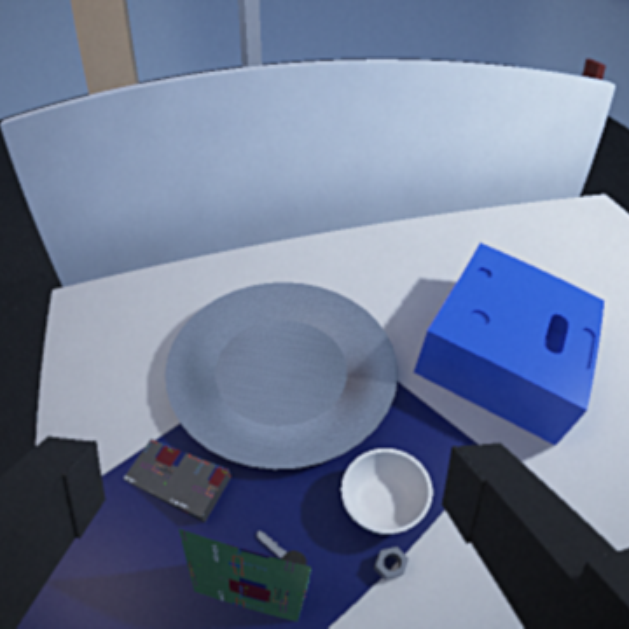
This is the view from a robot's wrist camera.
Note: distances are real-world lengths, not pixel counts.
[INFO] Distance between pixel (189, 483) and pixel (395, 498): 195 millimetres
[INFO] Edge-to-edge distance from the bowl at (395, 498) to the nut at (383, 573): 13 millimetres
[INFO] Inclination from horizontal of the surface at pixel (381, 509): 0 deg
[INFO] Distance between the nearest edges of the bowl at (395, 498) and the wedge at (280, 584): 69 millimetres
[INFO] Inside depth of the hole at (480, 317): 4 millimetres
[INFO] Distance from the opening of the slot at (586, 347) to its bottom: 4 millimetres
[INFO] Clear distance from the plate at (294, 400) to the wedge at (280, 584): 96 millimetres
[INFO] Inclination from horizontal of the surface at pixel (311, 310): 16 deg
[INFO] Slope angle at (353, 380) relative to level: 16 deg
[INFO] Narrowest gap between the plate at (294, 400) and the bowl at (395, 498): 17 millimetres
